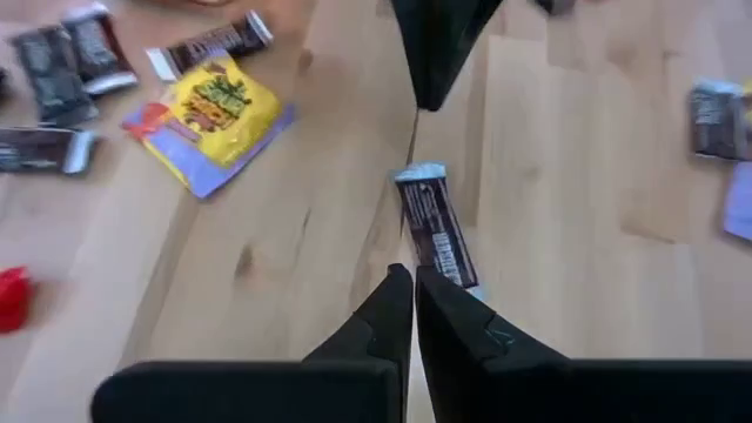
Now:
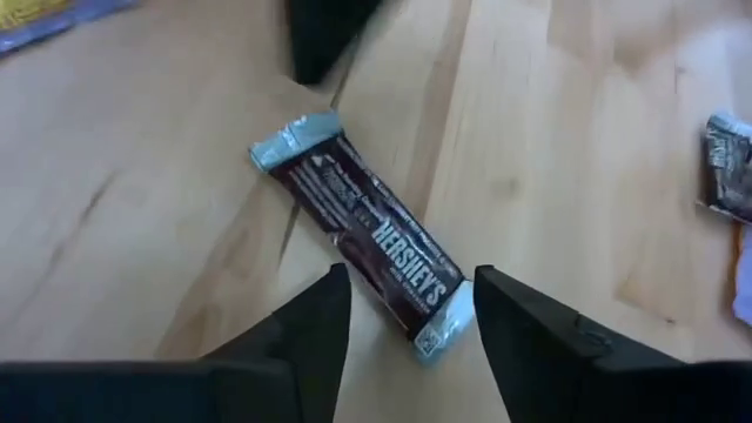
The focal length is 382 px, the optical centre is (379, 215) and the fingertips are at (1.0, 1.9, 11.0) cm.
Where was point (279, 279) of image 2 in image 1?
[401, 249]
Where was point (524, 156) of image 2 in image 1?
[540, 150]
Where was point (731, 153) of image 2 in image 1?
[716, 109]
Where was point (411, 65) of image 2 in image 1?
[455, 113]
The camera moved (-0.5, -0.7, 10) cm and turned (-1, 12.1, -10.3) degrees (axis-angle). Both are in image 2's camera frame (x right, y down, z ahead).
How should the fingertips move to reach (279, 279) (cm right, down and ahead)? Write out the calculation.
In image 1: (401, 249)
Lens distortion: small
Corrected for the turn = (401, 249) rotated by (1, -12.1, 10.3) degrees = (314, 239)
Parallax in y = 239 - 279 = -40 px
Pixels from centre = 239 - 215 = 24 px
Depth = (focal length · move down - pixels from centre · move ahead) / parallax = (382 · (-0.7) - 24 · 10) / (-40) = (-267.4 - 240) / (-40) = -507.4 / (-40) = 12.7 cm
Right of the camera = (x - centre x) · depth / focal length = (279 - 379) · 12.7 / 382 = -3.3 cm
Down from the camera = (y - centre y) · depth / focal length = (279 - 215) · 12.7 / 382 = 2.1 cm
Offset = (right, down, depth) - fingertips = (-3.3, 2.1, 12.7) - (1.0, 1.9, 11.0) = (-4.3, 0.2, 1.7) cm
Between the fingers? no
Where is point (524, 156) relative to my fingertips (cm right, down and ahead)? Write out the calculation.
In image 1: (540, 150)
Lens distortion: small
Corrected for the turn = (540, 150) rotated by (1, -12.1, 10.3) degrees = (461, 169)
Parallax in x = 461 - 524 = -63 px
Pixels from centre = 461 - 379 = 82 px
Depth = (focal length · move right - pixels from centre · move ahead) / parallax = (382 · (-0.5) - 82 · 10) / (-63) = (-191 - 820) / (-63) = -1011 / (-63) = 16.0 cm
Right of the camera = (x - centre x) · depth / focal length = (524 - 379) · 16.0 / 382 = 6.1 cm
Down from the camera = (y - centre y) · depth / focal length = (156 - 215) · 16.0 / 382 = -2.5 cm
Offset = (right, down, depth) - fingertips = (6.1, -2.5, 16.0) - (1.0, 1.9, 11.0) = (5.1, -4.4, 5.0) cm
Between the fingers? no
